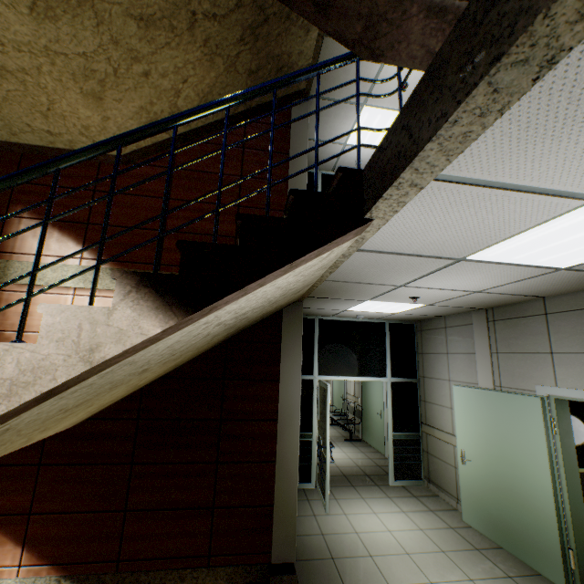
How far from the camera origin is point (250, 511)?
11.8 feet

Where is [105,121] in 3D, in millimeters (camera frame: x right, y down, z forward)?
(-2235, -2039, 3498)

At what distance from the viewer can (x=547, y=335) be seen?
3699 millimetres

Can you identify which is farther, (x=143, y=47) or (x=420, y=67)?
(x=143, y=47)

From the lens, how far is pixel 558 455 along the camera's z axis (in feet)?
11.4

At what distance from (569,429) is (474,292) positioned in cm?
196

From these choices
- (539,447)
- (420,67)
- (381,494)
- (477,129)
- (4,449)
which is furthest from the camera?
(381,494)

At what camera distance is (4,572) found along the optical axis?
3.14 m

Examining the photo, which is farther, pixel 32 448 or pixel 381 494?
pixel 381 494

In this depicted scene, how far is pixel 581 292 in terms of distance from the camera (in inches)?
132

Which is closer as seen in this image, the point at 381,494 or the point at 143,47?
the point at 143,47

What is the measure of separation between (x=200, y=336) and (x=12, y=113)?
3707mm

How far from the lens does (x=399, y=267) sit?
2.75 m

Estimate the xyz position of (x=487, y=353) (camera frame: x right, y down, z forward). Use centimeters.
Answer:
(305, 96, 455)

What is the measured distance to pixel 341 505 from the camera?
4918mm

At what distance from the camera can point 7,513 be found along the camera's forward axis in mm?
3246

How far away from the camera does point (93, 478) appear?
3432mm

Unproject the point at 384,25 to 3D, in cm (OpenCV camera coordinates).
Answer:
(30, -87, 95)

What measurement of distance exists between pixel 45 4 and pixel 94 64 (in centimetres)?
56

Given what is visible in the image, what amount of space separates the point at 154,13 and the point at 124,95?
915mm

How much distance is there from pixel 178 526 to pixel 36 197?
4.63 metres

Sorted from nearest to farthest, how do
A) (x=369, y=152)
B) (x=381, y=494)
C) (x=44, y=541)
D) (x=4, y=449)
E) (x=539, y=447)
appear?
(x=4, y=449) → (x=44, y=541) → (x=539, y=447) → (x=381, y=494) → (x=369, y=152)

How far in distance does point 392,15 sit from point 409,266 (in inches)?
80.8
